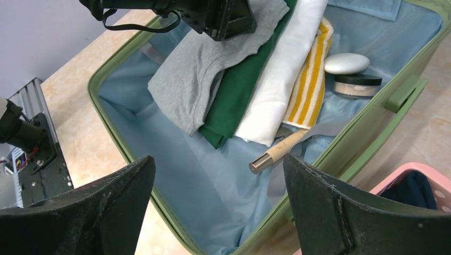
Input: my fingertips and the handle at pixel [401, 100], less than 10 cm apart?
Output: No.
Input: Should the TCP slide left or right to align with the green garment at pixel [239, 82]?
Output: Right.
Input: Is the white cloth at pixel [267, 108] at a distance of less than 9 cm from the tips of the gripper fingers?
Output: No.
Input: Tell me which way, left or right, the TCP should go for the grey garment at pixel [182, 82].
Output: Left.
Input: my fingertips and the grey strap at pixel [326, 128], less than 40 cm apart?
Output: Yes.
Input: How far away along the pointing direction is the green garment at pixel [239, 82] from the gripper fingertips?
Output: 19.8 cm.
